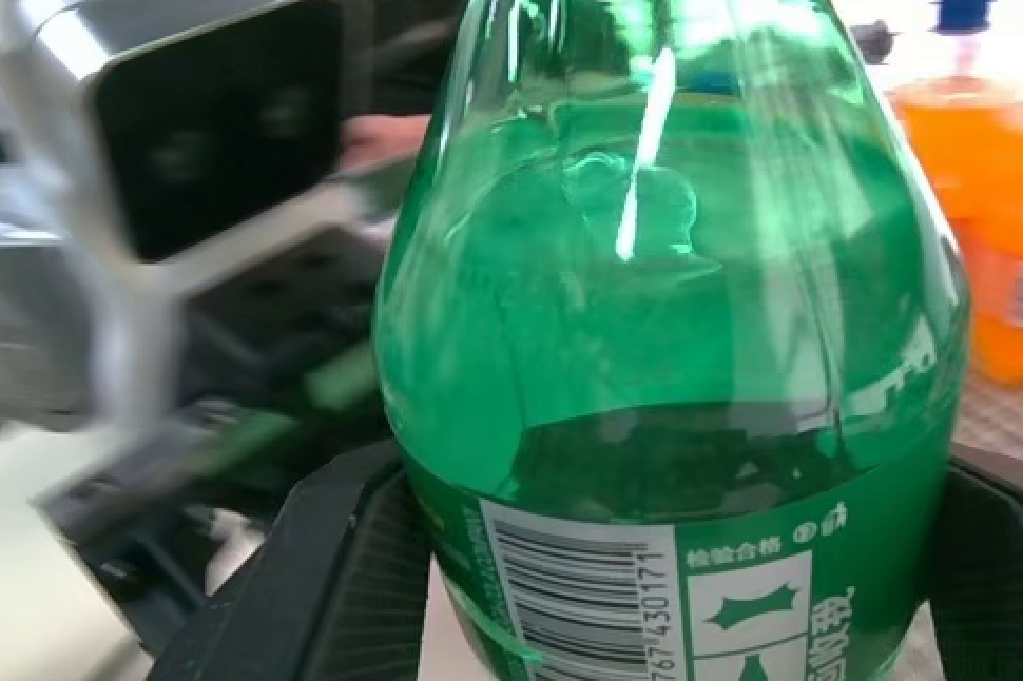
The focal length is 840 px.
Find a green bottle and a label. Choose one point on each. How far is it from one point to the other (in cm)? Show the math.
Green bottle: at (716, 587), depth: about 6.8 cm
Label: at (709, 629), depth: about 7.1 cm
Gap in the image plane: about 0.4 cm
Depth gap = 7.1 - 6.8 = 0.3 cm
Straight-line distance = sqrt(gap in the image plane^2 + depth gap^2) = sqrt(0.4^2 + 0.3^2) = 0.5 cm
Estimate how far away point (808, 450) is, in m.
0.066
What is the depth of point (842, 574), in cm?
7.1
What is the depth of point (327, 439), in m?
0.140
